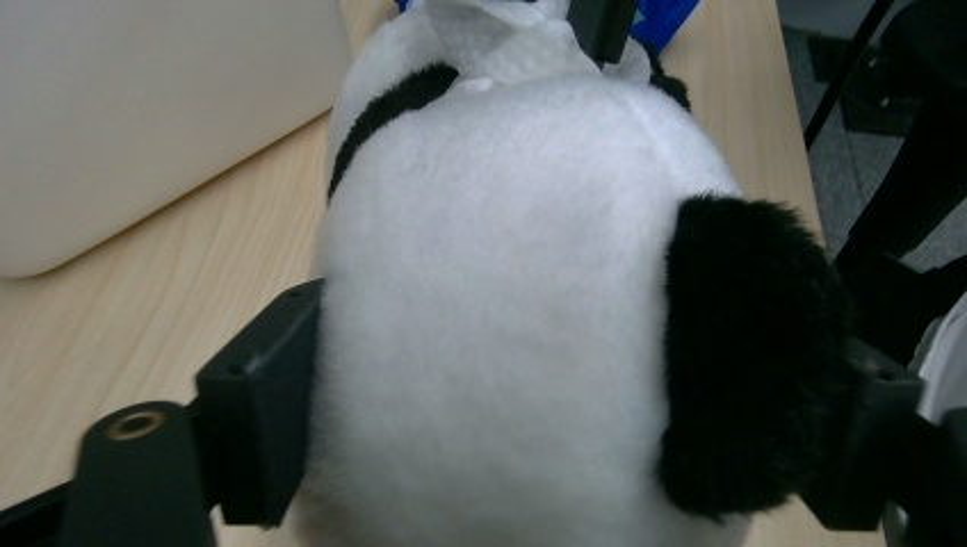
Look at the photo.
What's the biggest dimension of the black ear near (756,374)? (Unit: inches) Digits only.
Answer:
1.5
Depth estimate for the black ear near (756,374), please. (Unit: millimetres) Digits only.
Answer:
58
